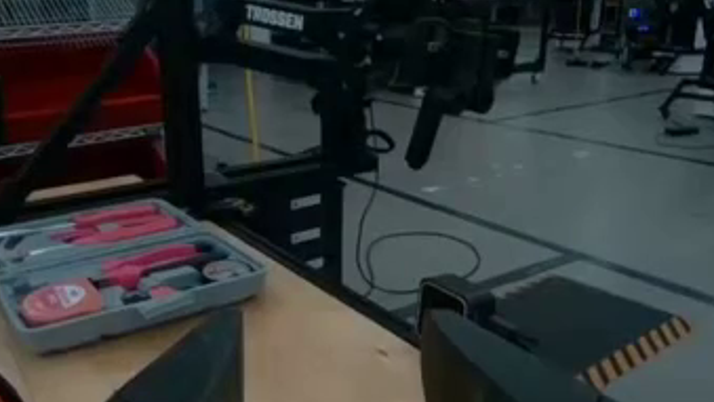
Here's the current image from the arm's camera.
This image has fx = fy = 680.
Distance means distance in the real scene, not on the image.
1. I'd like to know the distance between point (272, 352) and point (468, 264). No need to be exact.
Approx. 212cm
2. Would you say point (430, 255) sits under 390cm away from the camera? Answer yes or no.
Yes
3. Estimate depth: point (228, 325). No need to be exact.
Approx. 10cm
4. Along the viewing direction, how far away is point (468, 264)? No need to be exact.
Approx. 254cm
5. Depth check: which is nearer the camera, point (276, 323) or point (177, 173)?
Point (276, 323)
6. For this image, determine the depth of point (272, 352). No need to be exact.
Approx. 48cm
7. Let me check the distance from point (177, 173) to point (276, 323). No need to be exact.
Approx. 33cm
